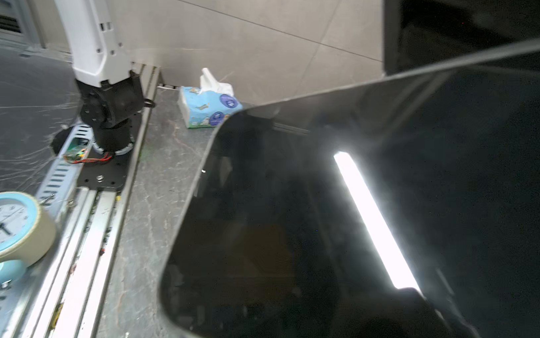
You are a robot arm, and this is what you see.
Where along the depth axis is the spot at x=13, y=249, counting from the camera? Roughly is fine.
about 22 centimeters

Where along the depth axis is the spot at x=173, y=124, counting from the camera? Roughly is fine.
about 50 centimeters

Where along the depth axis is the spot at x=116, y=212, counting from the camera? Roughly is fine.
about 33 centimeters

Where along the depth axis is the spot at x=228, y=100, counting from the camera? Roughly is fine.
about 53 centimeters

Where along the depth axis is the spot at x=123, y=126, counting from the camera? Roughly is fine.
about 36 centimeters

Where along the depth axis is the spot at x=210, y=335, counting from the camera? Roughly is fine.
about 5 centimeters

